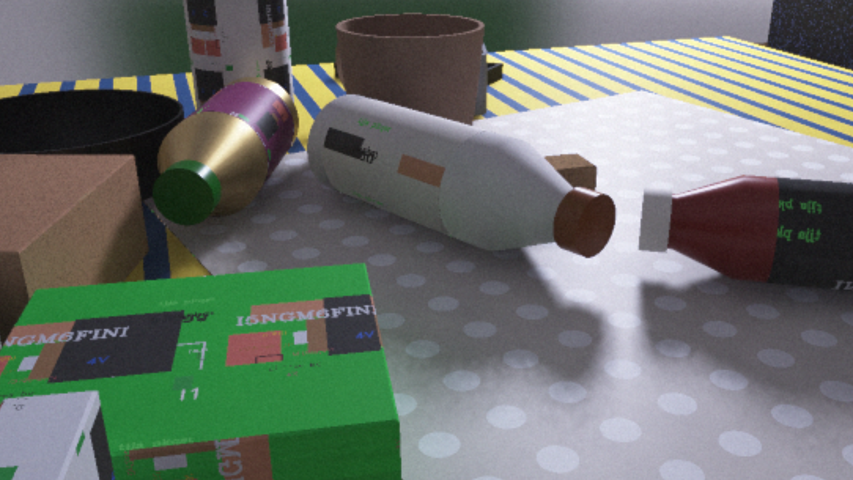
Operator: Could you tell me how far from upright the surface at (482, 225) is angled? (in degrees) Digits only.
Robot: 15
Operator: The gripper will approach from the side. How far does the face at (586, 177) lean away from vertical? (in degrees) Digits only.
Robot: 1
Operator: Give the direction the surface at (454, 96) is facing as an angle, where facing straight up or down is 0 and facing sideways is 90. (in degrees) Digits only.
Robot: 83
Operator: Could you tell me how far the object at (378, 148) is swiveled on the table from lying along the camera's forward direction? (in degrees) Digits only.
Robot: 42
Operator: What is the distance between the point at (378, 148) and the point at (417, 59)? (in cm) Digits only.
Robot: 11.1
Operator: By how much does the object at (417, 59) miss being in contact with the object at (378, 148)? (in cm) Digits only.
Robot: 3.3
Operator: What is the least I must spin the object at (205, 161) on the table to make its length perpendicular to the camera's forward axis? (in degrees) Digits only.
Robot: 86
